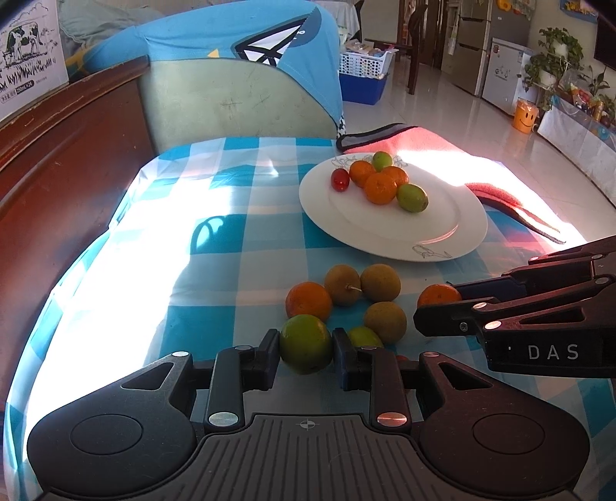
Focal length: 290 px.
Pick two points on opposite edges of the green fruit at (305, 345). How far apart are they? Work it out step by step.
True span ≈ 3.0 cm
Edge pixels: (303, 314), (308, 373)
Span in the image = √((308 - 303)² + (373 - 314)²) = 59 px
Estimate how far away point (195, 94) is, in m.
0.366
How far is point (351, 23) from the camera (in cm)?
173.1
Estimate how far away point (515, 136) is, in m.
1.586
